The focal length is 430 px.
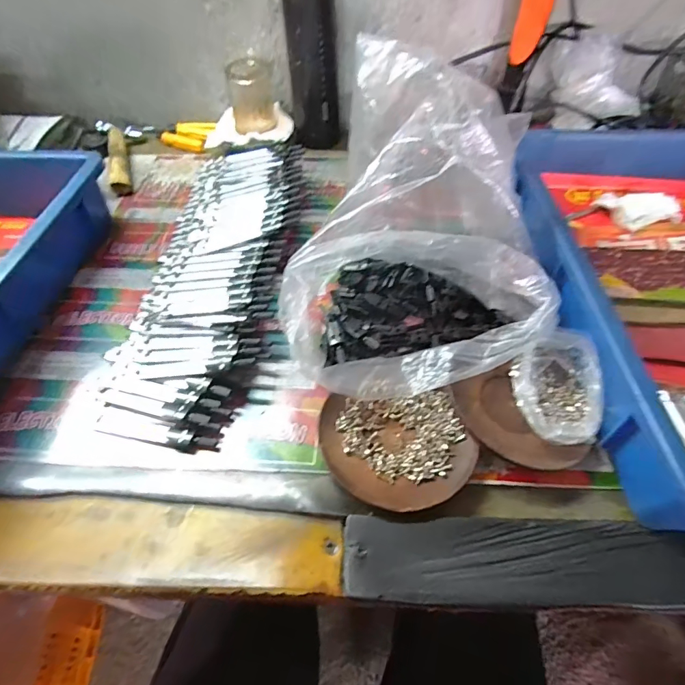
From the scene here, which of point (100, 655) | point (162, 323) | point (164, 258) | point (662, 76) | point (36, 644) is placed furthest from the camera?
point (100, 655)

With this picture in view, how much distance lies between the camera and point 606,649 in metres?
0.774

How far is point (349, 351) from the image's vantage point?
376 millimetres

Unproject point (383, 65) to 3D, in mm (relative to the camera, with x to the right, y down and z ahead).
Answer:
(35, -232, 357)

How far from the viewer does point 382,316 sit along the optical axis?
1.311ft

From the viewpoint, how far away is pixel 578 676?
2.460ft

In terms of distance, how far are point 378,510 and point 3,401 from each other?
0.332 meters

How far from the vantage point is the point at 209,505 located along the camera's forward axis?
11.78 inches

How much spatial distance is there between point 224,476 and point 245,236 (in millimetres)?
247

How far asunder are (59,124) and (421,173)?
552mm

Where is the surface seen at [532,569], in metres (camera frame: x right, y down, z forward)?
(0.118, 0.141, 0.264)

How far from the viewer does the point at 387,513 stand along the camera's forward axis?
11.36 inches

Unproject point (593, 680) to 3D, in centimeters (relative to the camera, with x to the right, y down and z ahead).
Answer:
(43.9, 59.1, 74.5)

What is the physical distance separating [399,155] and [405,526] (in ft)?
0.935

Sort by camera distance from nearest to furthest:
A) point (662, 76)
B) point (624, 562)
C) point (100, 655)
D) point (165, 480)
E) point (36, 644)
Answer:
point (624, 562)
point (165, 480)
point (36, 644)
point (662, 76)
point (100, 655)

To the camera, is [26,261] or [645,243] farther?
[645,243]

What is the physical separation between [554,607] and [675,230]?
0.436m

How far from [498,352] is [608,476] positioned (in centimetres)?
11.7

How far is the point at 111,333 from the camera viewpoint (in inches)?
15.77

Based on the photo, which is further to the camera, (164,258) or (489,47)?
(489,47)

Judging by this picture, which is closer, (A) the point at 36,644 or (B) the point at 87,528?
(B) the point at 87,528

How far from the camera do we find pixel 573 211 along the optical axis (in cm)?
49.8

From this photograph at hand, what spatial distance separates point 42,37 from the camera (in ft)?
1.912
